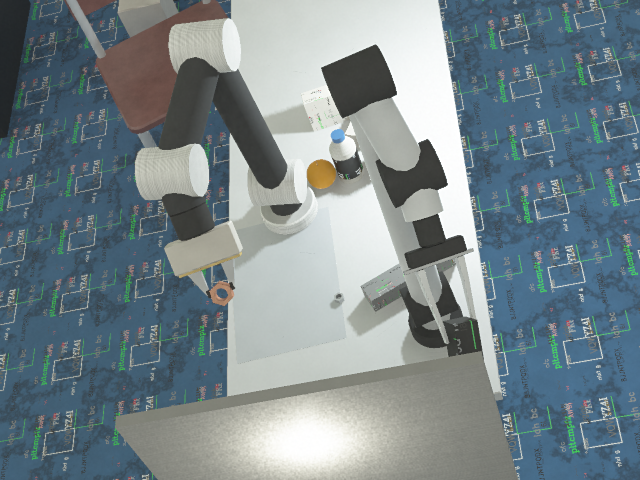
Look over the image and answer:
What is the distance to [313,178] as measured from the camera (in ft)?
8.40

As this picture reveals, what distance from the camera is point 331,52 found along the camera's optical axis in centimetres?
286.8

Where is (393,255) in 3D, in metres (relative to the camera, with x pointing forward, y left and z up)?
(2.434, -0.154, -0.032)

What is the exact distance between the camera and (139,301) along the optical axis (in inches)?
144.56

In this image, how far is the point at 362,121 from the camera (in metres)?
1.74

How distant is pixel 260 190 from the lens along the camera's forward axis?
2.47 m

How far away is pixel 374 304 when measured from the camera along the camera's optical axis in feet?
7.67

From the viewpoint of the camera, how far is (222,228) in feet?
6.90

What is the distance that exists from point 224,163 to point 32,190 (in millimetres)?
719

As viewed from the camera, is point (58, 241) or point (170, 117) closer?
point (170, 117)

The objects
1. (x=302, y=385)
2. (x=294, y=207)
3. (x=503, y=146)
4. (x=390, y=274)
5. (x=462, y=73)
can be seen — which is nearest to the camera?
(x=302, y=385)

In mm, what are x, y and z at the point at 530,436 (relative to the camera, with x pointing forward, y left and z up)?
(3038, -550, -513)

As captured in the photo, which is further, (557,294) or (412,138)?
(557,294)

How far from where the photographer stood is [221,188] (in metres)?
3.88

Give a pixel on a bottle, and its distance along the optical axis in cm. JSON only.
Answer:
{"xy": [345, 157], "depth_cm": 252.0}

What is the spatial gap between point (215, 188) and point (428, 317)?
180.6 centimetres

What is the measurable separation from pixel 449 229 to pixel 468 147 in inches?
51.62

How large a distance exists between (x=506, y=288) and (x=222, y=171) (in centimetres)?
110.9
